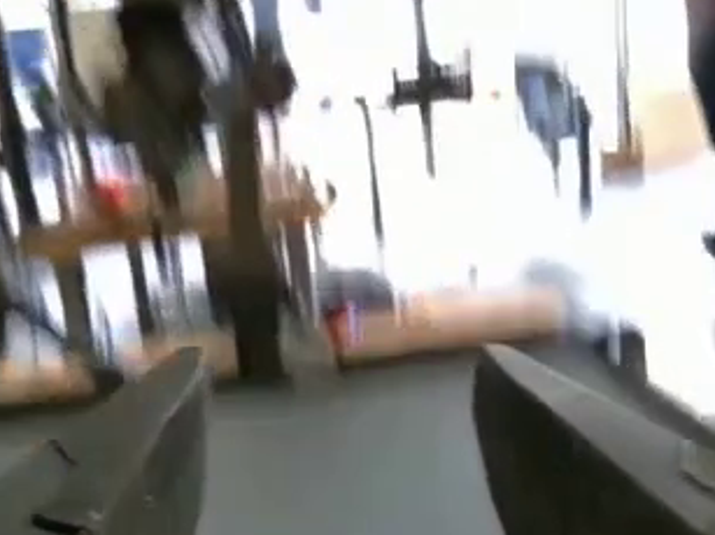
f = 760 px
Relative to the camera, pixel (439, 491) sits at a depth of 672 mm.
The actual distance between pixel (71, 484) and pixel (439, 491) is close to 636 mm.
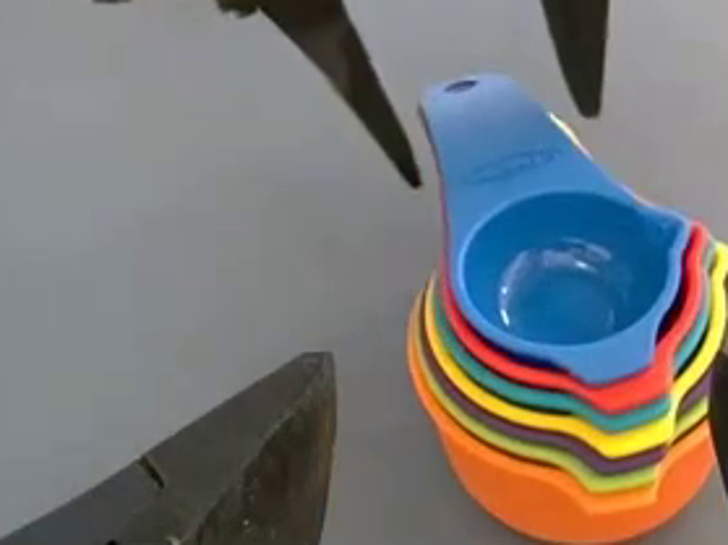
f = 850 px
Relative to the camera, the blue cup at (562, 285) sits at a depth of 192 mm.
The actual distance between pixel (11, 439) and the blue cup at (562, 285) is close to 178 mm.
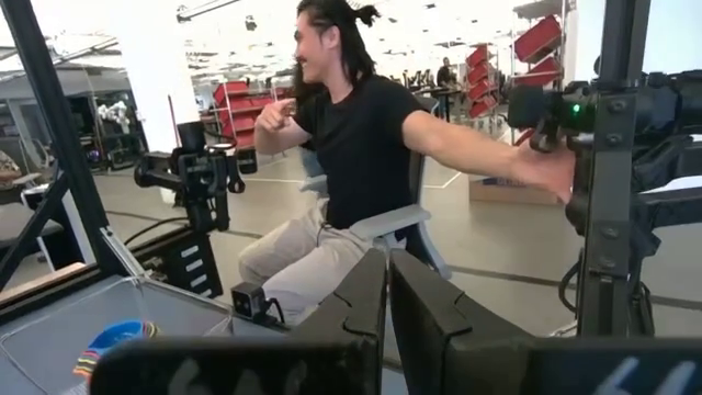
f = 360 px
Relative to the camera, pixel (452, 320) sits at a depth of 62 mm.
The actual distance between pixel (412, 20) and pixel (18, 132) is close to 4288 mm.
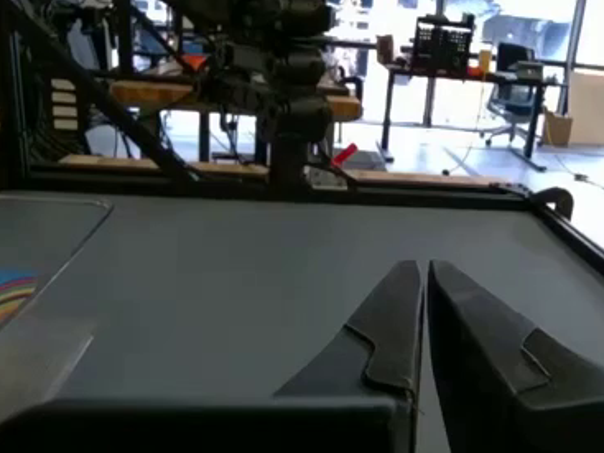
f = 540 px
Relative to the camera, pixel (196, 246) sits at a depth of 576 mm.
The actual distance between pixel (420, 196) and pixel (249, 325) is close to 377 mm.
